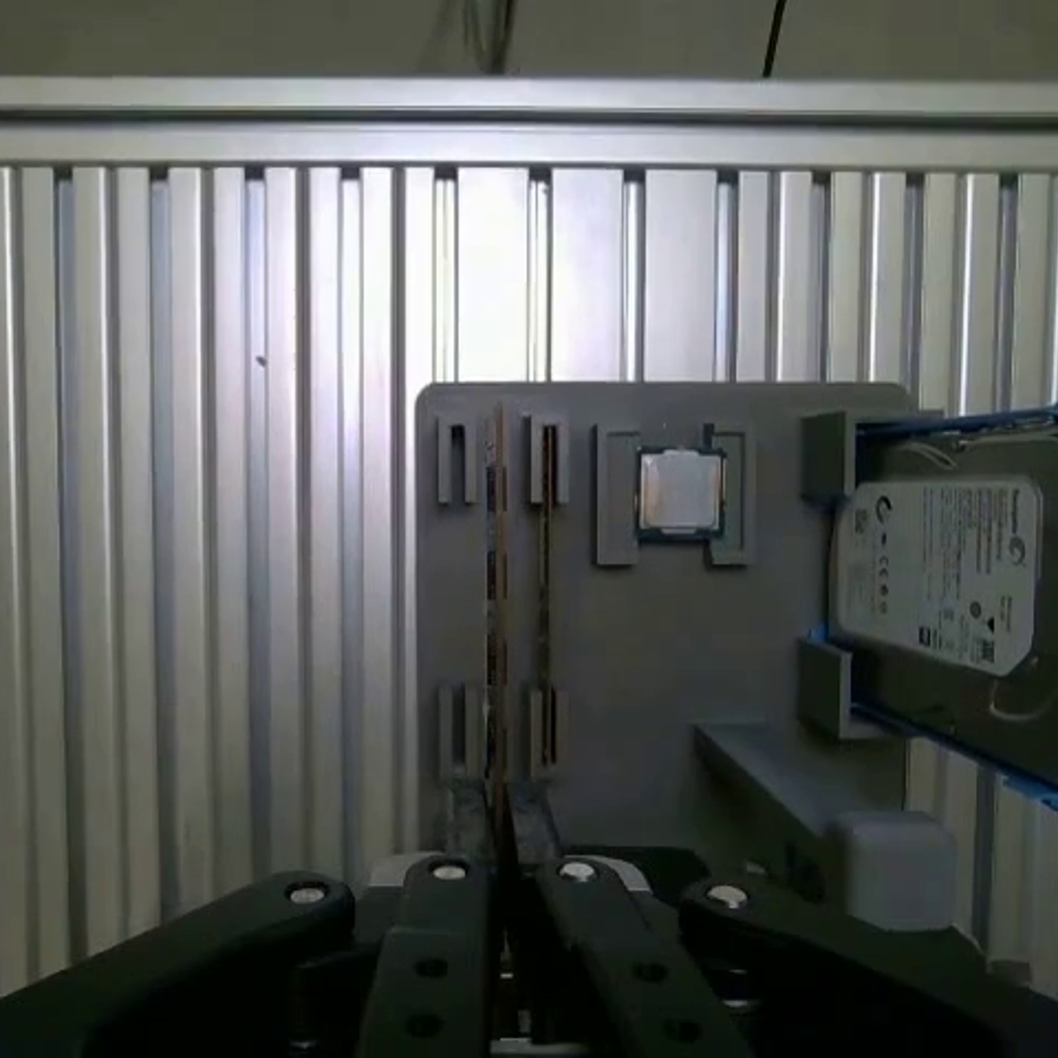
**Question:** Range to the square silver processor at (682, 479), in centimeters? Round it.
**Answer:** 35 centimeters

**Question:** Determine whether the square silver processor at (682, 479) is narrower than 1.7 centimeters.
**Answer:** no

